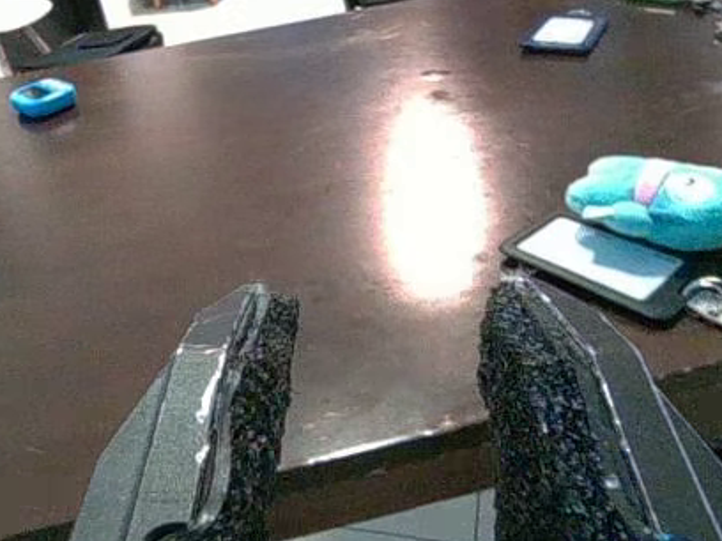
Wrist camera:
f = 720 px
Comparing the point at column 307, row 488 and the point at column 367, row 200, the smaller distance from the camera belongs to the point at column 307, row 488.
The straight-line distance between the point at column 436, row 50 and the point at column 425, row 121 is 183 mm.
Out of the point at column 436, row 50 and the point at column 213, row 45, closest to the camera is the point at column 436, row 50.
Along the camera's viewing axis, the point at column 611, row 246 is 408 mm out.
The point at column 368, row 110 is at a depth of 632 mm.
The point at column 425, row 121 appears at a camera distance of 598 mm.
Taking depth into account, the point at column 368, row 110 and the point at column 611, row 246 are 288 mm apart.
